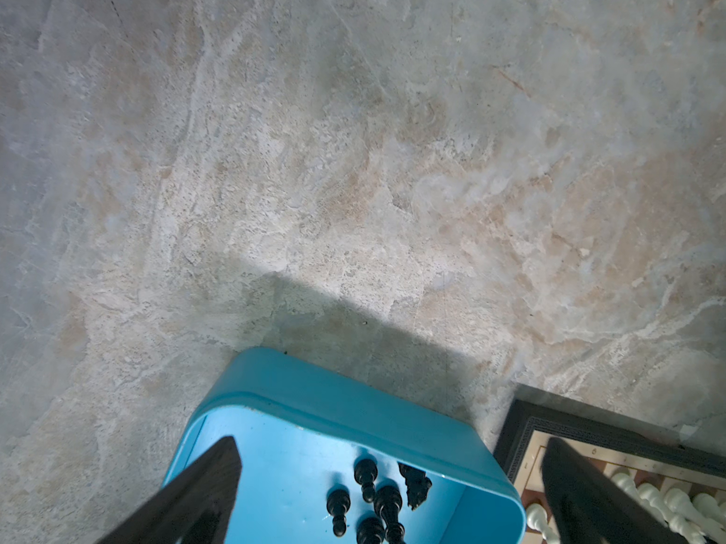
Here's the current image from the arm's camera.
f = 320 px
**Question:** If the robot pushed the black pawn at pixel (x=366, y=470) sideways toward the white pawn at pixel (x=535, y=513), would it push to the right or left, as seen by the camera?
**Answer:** right

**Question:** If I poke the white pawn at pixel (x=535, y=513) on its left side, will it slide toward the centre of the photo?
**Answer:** no

